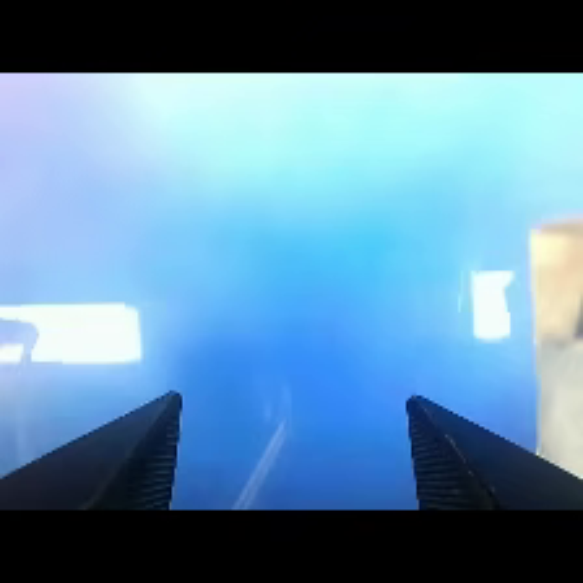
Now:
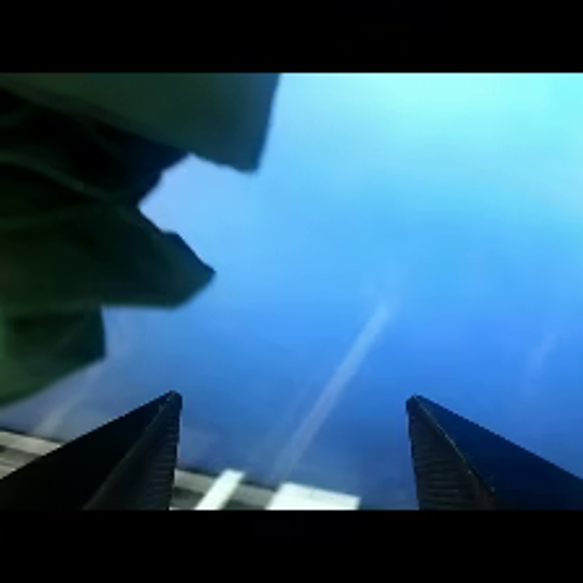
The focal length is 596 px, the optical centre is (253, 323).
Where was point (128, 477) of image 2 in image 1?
on the gripper
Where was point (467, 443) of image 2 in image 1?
on the gripper
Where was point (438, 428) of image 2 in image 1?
on the gripper
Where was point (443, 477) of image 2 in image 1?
on the gripper
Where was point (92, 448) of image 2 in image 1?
on the gripper
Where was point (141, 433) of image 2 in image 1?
on the gripper
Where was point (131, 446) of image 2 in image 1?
on the gripper
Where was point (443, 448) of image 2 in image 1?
on the gripper
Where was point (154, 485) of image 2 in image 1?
on the gripper
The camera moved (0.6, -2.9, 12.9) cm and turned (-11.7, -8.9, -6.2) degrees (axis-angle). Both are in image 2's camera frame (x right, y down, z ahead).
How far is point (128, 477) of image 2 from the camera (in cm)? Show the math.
Same point in image 1: it moves with the camera, so can't triangulate
Depth by eye ≈ 13.1 cm
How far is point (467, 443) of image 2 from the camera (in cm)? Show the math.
Same point in image 1: it moves with the camera, so can't triangulate
Depth by eye ≈ 13.4 cm
